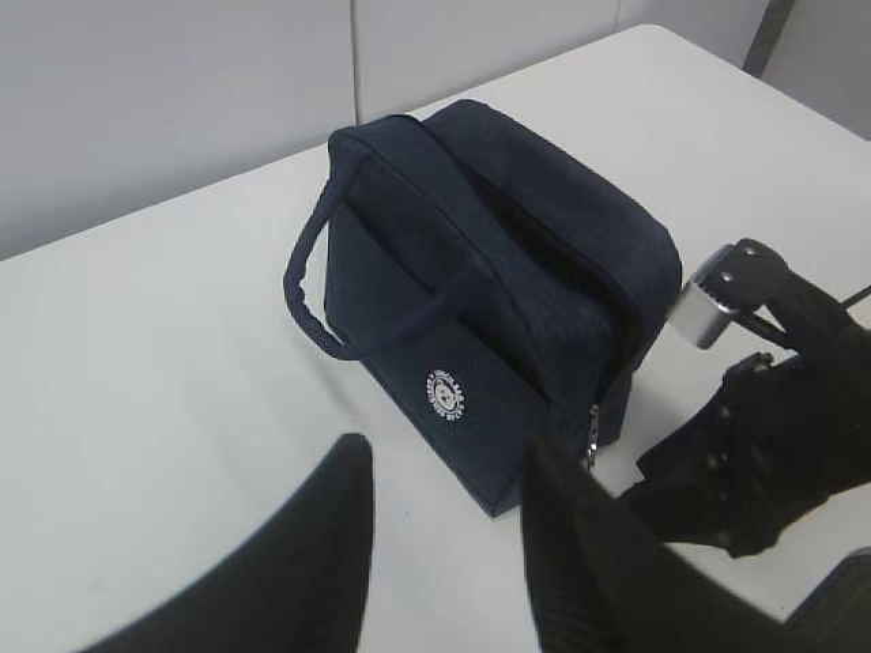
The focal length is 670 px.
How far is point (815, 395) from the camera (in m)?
0.308
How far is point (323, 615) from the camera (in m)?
0.078
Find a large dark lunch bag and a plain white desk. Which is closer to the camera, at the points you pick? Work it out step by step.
Large dark lunch bag: pixel (504, 293), depth: about 33.2 cm
Plain white desk: pixel (163, 353), depth: about 51.4 cm
Depths: 33.2 < 51.4
Answer: large dark lunch bag
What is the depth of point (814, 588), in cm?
42.4
